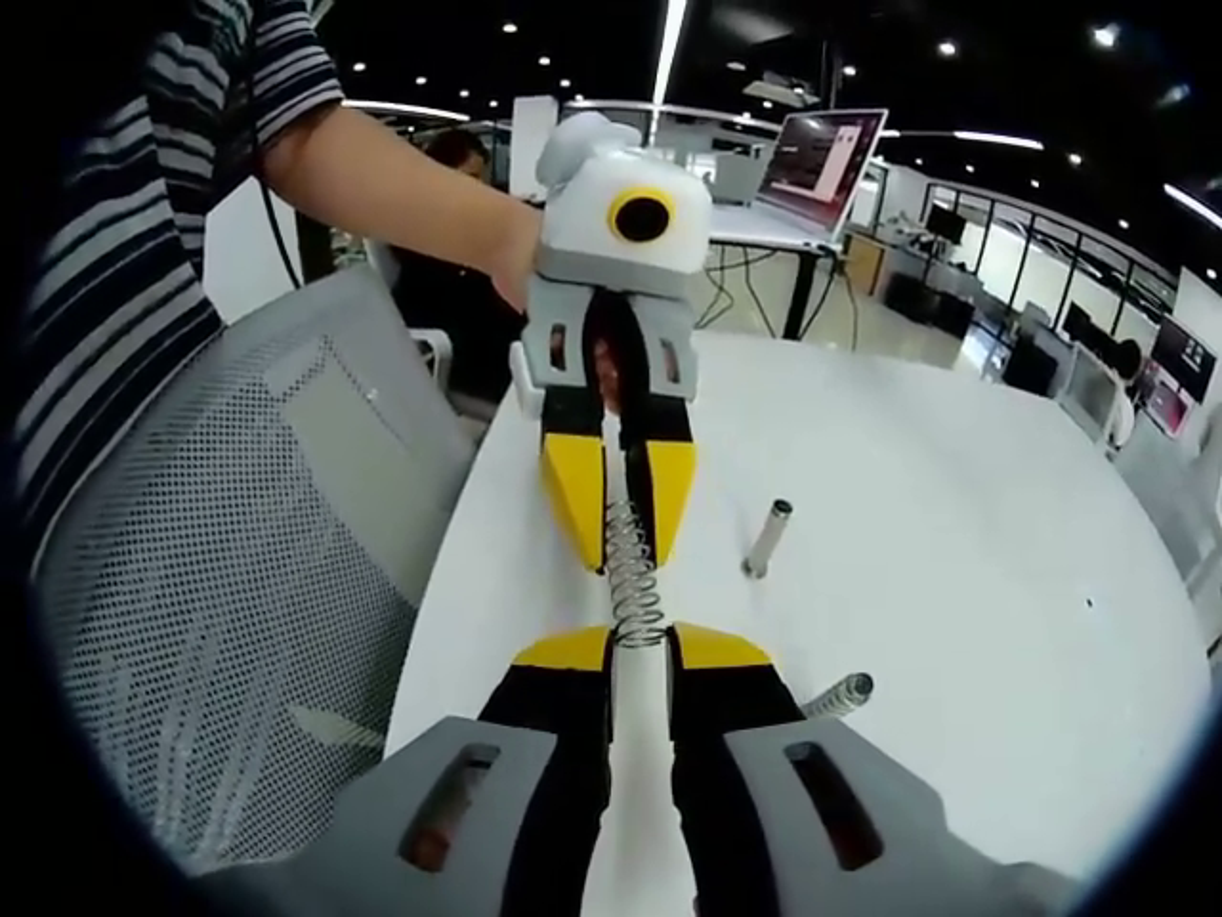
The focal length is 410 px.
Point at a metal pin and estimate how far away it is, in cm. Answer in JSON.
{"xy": [757, 562], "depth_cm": 22.9}
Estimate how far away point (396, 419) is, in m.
0.236
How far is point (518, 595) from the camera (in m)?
0.215
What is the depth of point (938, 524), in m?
0.274
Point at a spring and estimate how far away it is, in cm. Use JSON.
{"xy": [631, 568], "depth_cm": 13.1}
